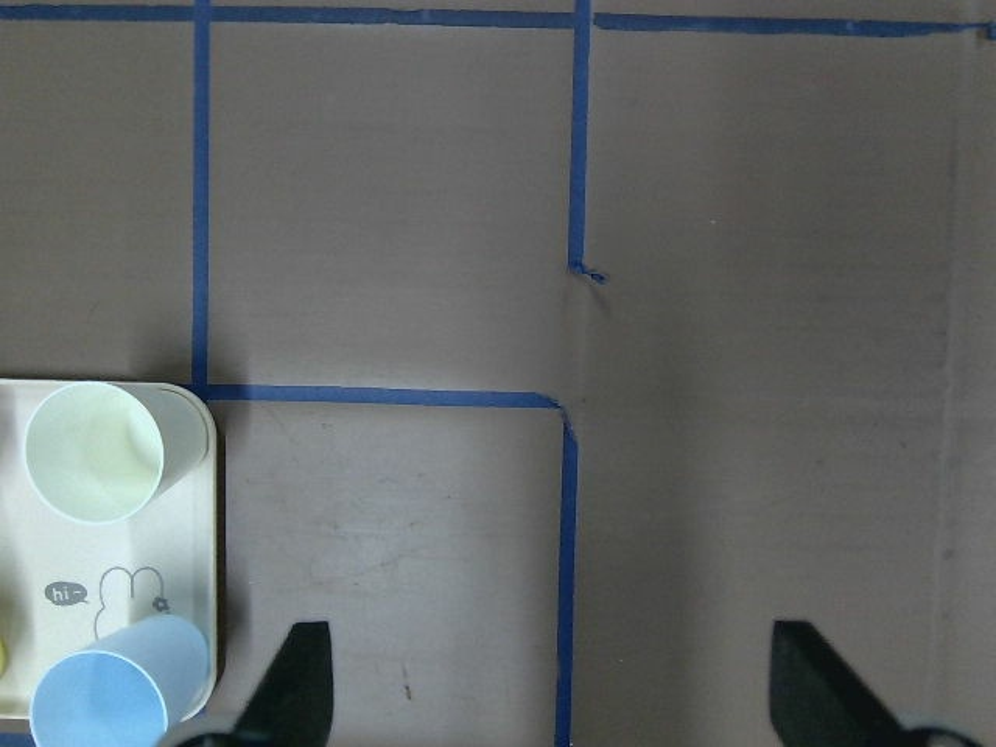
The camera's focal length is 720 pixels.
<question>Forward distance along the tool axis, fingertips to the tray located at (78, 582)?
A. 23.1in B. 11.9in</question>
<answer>B</answer>
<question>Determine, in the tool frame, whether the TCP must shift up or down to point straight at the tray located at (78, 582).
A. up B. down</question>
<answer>B</answer>
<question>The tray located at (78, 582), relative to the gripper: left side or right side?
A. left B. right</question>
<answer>A</answer>
